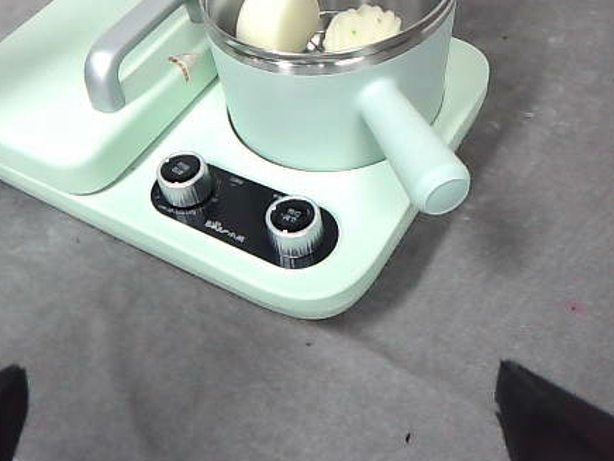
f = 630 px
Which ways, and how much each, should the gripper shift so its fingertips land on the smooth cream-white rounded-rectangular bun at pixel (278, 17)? Right: 11 mm, then up: 53 mm, then forward: 329 mm
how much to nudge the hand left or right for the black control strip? Left: 17 mm
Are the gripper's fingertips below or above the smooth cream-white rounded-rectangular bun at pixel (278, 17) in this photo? Below
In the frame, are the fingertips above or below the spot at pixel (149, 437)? Above
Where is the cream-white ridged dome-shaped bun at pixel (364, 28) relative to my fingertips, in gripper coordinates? Right: 64 mm, then up: 47 mm, then forward: 311 mm
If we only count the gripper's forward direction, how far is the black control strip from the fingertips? Around 264 mm
